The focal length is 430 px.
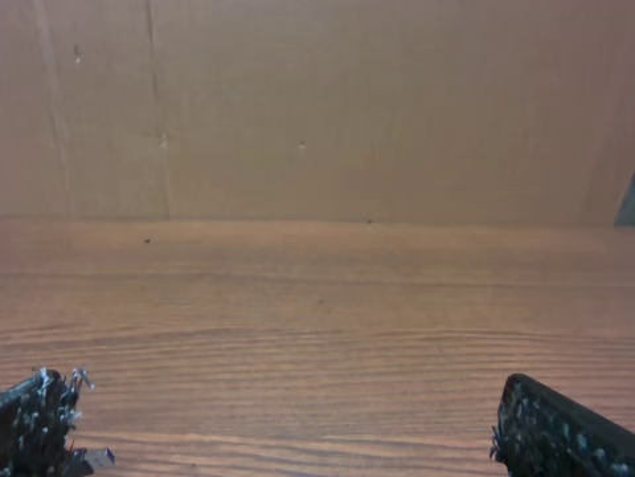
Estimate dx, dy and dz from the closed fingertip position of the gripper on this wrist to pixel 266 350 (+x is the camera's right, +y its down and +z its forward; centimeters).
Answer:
(-4.0, 6.4, 28.2)

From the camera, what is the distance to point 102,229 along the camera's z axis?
58.3 centimetres

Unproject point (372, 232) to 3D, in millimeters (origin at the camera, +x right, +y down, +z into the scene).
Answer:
(75, -8, 602)

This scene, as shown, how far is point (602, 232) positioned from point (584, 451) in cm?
66.3

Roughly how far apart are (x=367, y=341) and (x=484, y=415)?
0.11 m

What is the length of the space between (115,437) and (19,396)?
0.26 m

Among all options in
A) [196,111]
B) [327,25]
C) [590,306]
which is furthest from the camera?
[196,111]

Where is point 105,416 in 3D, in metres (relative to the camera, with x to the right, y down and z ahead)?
(-0.155, 0.130, 0.304)

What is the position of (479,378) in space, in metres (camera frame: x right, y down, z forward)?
(0.132, 0.114, 0.359)

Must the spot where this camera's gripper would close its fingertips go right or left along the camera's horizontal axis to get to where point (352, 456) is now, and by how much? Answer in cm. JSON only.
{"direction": "right", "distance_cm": 2.9}

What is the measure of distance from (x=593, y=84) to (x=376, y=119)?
0.28 m

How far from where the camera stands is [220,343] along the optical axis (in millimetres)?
381

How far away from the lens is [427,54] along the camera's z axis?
54.9 cm

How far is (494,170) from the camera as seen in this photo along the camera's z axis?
0.61 meters

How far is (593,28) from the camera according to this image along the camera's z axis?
0.54m

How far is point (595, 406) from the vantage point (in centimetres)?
33.7

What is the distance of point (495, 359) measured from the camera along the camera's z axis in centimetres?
37.9

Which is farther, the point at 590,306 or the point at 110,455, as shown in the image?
the point at 590,306

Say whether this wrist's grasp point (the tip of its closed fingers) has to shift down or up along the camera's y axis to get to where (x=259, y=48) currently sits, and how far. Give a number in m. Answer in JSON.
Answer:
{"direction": "up", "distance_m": 0.274}

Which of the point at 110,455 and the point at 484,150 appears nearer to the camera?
the point at 110,455

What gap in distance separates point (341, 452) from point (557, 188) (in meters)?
0.52

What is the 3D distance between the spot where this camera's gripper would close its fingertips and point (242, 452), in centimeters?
22.4

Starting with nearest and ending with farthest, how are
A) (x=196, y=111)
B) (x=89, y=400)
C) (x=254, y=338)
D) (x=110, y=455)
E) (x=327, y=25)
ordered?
(x=110, y=455)
(x=89, y=400)
(x=254, y=338)
(x=327, y=25)
(x=196, y=111)

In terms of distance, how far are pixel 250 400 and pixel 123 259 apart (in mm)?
282

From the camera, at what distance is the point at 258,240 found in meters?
0.57

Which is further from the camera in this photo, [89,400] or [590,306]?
[590,306]

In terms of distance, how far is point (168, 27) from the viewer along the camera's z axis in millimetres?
522
